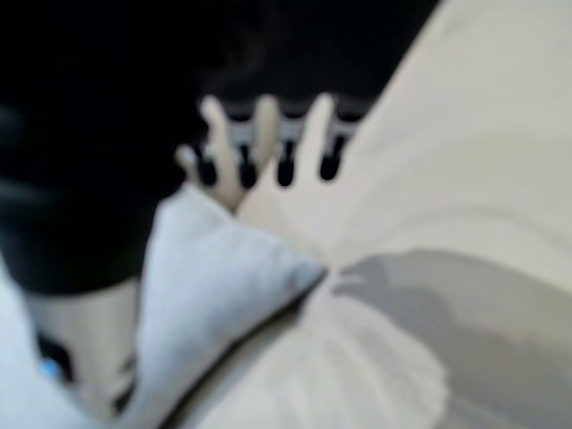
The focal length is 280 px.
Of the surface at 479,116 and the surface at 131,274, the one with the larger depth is the surface at 479,116.
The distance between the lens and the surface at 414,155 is 27.3 cm.
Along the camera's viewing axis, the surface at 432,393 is 17.4 cm out.
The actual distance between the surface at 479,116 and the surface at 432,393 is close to 22.5 cm.
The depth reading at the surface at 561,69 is 21.0 cm.
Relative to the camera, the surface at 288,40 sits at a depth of 6.8 cm.
